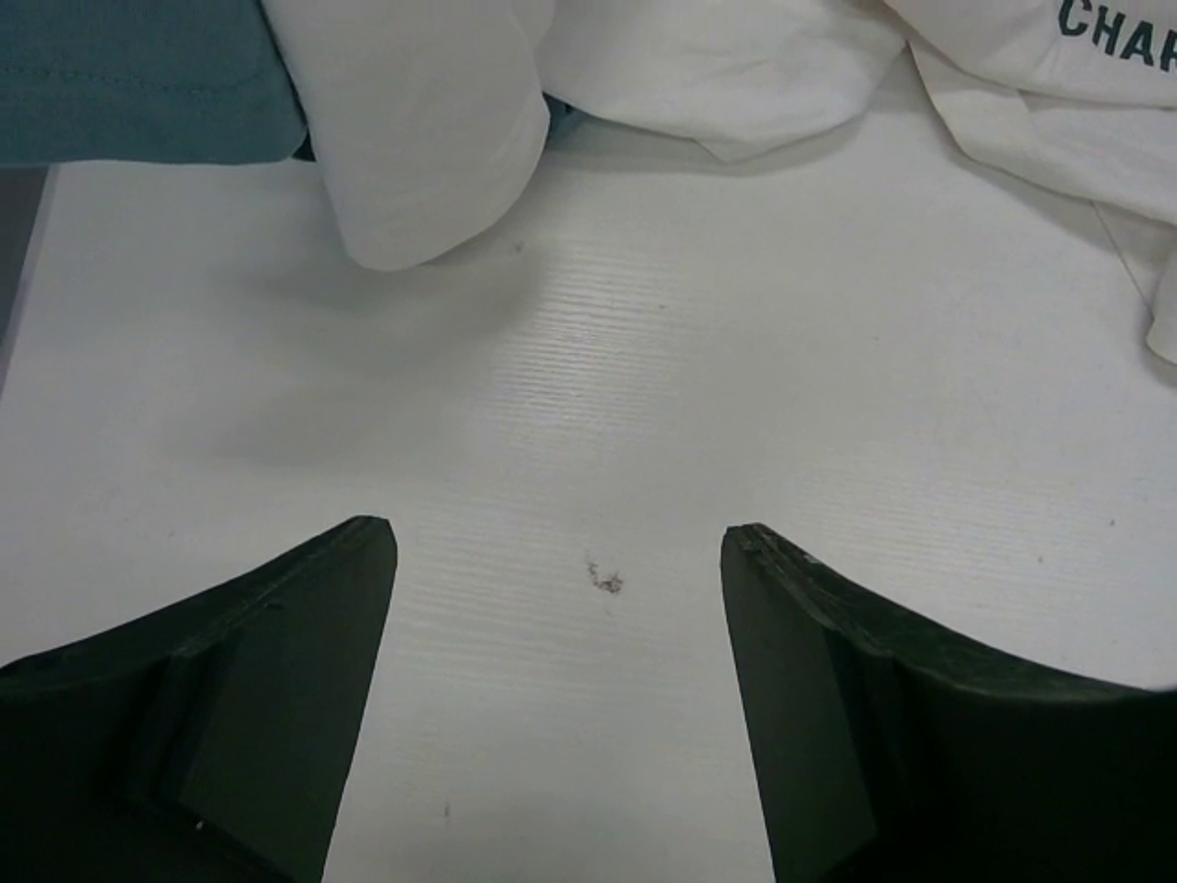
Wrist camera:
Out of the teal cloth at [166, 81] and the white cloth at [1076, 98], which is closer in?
The teal cloth.
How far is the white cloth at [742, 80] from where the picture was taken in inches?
12.7 inches.
